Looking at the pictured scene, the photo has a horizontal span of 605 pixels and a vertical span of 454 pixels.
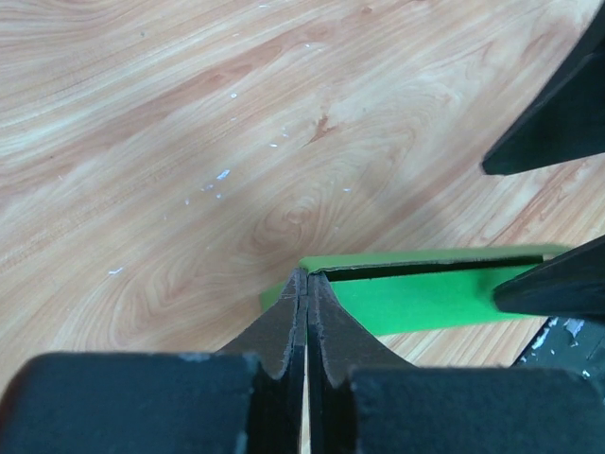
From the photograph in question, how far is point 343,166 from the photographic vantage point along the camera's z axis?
0.268 m

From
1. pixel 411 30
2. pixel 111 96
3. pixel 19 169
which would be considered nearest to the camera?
pixel 19 169

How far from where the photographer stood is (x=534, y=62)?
0.353 meters

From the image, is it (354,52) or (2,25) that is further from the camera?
(354,52)

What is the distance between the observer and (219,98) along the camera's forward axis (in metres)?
0.254

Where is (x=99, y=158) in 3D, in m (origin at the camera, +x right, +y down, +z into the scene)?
(-0.110, -0.037, 0.224)

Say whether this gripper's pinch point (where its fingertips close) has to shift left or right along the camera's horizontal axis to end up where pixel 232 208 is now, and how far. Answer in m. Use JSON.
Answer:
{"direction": "left", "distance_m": 0.042}

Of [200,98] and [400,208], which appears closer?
[200,98]

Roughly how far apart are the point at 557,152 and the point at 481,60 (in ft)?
0.618

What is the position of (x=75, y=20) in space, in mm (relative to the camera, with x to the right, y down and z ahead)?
(-132, -120, 239)

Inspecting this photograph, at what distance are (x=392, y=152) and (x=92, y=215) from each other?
0.626ft

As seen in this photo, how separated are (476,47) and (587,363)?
258 mm

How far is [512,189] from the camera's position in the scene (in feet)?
1.009

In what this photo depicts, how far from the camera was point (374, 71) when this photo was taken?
11.66 inches

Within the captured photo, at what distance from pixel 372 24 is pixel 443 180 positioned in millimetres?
130

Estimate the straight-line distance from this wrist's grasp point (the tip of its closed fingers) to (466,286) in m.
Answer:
0.072

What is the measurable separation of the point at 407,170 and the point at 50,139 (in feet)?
0.711

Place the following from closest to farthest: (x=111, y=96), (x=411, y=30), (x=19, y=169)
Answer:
(x=19, y=169)
(x=111, y=96)
(x=411, y=30)

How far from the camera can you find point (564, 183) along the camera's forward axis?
1.070ft

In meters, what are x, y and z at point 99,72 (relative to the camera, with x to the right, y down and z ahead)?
(-0.116, -0.089, 0.236)

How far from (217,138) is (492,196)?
0.201m

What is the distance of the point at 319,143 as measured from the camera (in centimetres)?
26.7

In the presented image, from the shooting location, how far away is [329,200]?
0.259 metres

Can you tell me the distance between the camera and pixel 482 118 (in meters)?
0.317

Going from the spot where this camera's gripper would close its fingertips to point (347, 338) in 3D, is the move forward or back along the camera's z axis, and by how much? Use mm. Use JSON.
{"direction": "back", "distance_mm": 63}

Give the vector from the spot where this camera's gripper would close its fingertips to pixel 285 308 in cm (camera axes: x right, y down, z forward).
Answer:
(-0.6, 0.2, -4.5)

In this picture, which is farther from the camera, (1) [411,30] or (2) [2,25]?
(1) [411,30]
